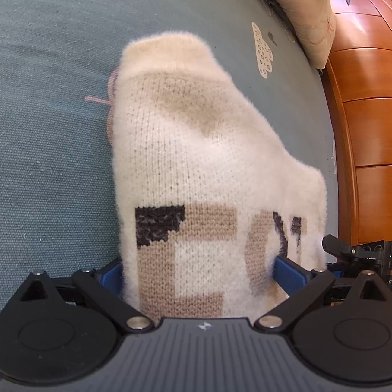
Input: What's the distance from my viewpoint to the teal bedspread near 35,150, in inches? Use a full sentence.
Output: By my estimate, the teal bedspread near 35,150 is 4.3 inches from the camera.
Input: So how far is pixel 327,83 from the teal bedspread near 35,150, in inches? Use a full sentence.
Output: Pixel 327,83 and the teal bedspread near 35,150 sit about 34.3 inches from each other.
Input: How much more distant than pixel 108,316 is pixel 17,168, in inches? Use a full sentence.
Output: The front-to-back separation from pixel 108,316 back to pixel 17,168 is 1.4 inches.
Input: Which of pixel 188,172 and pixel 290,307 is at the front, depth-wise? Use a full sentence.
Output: Of pixel 188,172 and pixel 290,307, the one in front from the camera's view is pixel 290,307.
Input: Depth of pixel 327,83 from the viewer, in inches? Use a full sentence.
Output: Pixel 327,83 sits 25.3 inches from the camera.
